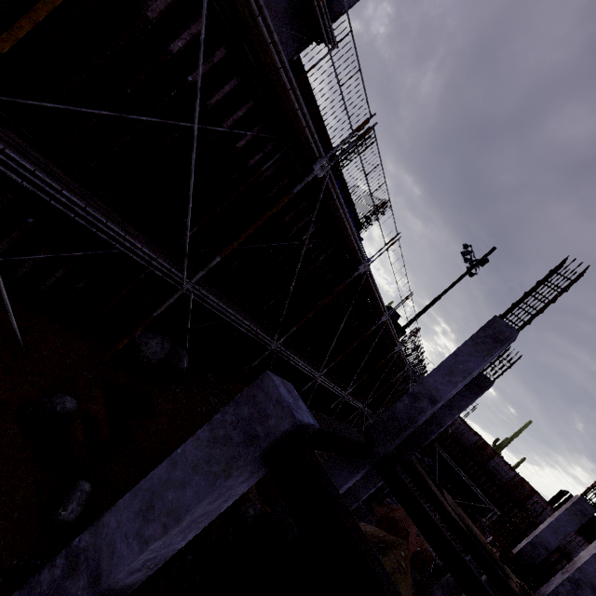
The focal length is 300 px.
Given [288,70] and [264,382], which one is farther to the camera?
[288,70]

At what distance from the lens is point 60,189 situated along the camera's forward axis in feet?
14.0

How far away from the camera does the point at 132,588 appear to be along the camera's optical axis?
322cm

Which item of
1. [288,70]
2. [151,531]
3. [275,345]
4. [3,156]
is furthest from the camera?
[275,345]

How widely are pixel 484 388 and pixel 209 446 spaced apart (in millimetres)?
10982

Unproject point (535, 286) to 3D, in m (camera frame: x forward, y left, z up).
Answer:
(7.21, -5.76, 0.28)

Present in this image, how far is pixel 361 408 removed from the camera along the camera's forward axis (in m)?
19.1

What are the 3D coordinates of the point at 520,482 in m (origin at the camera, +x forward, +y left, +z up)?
(28.97, -21.59, -17.97)

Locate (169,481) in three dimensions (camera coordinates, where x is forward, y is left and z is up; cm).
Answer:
(302, 131, -186)

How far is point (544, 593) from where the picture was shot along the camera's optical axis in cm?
816

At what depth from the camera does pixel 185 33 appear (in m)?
5.18

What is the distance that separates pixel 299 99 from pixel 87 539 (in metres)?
6.80

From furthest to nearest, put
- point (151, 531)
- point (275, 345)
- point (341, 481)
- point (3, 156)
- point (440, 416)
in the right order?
point (440, 416) → point (275, 345) → point (341, 481) → point (3, 156) → point (151, 531)

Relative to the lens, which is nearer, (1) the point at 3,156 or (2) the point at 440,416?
(1) the point at 3,156

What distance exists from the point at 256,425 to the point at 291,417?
0.38 metres

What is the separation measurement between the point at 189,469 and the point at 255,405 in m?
0.92

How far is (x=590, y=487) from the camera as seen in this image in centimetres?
1208

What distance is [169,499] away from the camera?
2930 millimetres

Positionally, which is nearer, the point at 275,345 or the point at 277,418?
the point at 277,418

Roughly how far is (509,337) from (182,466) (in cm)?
709

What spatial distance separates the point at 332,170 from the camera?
47.8ft

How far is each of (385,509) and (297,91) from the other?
2059 centimetres

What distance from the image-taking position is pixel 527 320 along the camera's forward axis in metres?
6.83
